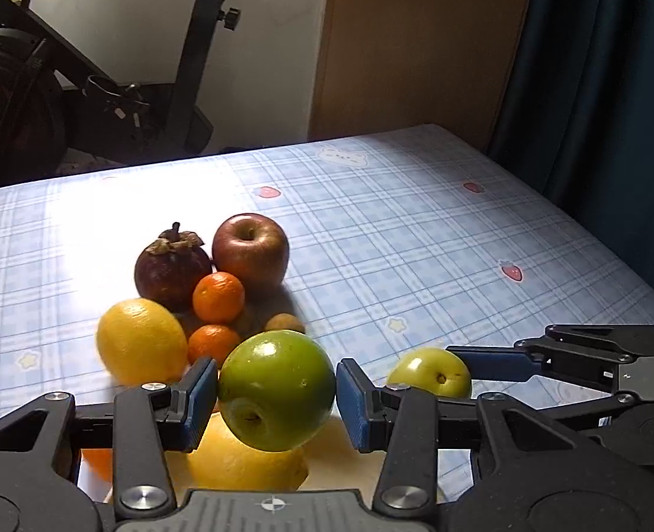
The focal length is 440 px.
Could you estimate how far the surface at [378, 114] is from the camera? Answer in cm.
66.9 centimetres

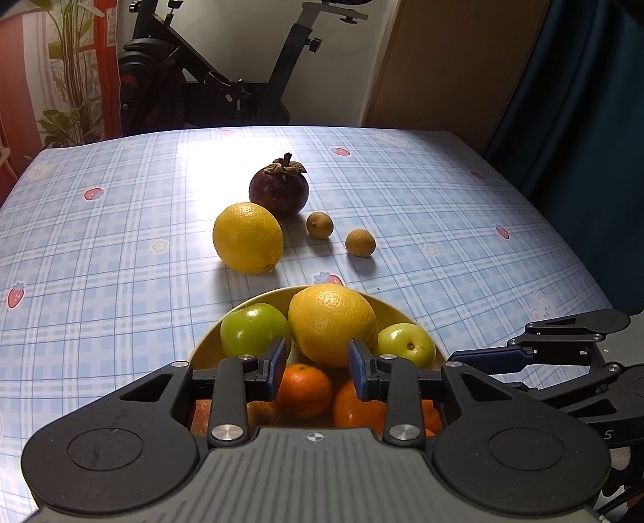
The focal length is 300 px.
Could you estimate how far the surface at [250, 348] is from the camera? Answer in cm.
16.5 centimetres

